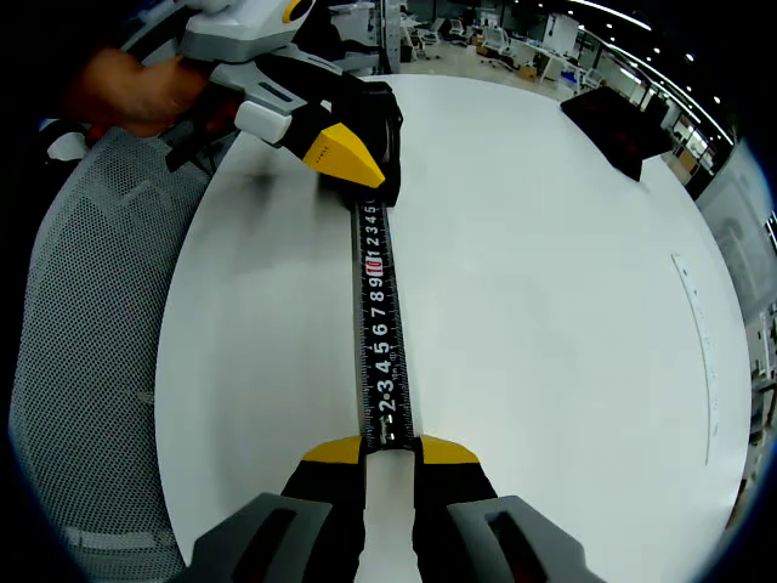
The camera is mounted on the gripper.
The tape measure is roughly 23 mm across.
